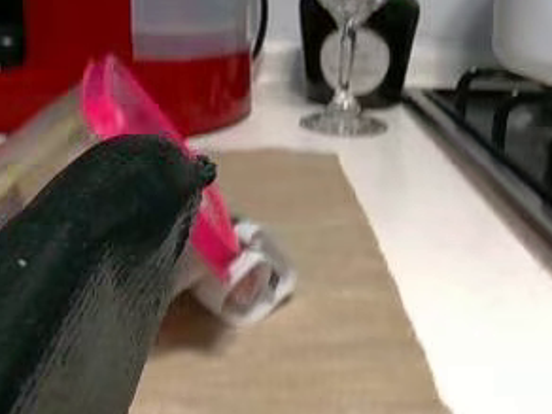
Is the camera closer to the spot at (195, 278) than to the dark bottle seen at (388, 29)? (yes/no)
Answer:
yes
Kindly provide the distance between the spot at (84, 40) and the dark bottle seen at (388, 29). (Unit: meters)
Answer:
approx. 0.236 m
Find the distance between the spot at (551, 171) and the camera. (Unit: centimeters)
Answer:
approx. 38.7 cm
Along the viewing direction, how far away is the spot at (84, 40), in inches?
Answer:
approx. 19.0 in
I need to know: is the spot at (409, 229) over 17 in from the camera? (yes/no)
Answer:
no
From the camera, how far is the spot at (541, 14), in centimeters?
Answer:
approx. 49.9 cm
